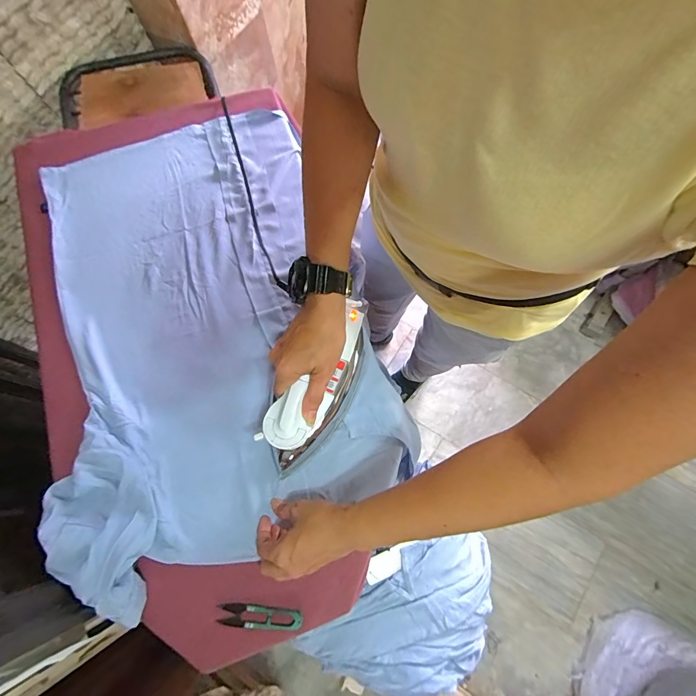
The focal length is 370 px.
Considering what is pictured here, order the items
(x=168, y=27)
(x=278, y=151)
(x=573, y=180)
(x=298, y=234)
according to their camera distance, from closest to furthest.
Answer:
(x=573, y=180) < (x=298, y=234) < (x=278, y=151) < (x=168, y=27)

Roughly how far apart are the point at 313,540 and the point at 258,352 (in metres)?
0.27

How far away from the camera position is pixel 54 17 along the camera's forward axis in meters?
0.66

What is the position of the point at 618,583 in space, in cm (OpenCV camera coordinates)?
(83.9, 73.0, 114.7)

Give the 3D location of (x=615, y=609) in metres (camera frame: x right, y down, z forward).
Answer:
(0.802, 0.784, 1.109)

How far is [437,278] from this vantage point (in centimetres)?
43.2

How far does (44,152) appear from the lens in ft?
2.06

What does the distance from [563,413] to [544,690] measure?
1311mm

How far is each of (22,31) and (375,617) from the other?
1.20 metres

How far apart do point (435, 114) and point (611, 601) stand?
1.47 meters

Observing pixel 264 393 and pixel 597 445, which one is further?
pixel 264 393

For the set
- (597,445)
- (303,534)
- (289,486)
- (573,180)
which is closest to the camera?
(573,180)

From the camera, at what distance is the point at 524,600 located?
1.14m

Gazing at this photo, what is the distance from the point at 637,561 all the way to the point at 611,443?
52.28 inches

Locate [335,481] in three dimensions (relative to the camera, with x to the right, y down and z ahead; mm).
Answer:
(-17, 181, 500)

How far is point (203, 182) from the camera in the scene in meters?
0.62

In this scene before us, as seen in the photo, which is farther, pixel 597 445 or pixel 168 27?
pixel 168 27

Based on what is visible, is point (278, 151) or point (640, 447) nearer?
point (640, 447)

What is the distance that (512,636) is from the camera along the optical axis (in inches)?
44.01

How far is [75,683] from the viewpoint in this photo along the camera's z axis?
700mm

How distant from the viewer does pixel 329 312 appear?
1.261 feet

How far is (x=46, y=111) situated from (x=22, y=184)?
0.774 ft

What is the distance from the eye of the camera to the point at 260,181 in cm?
62.7
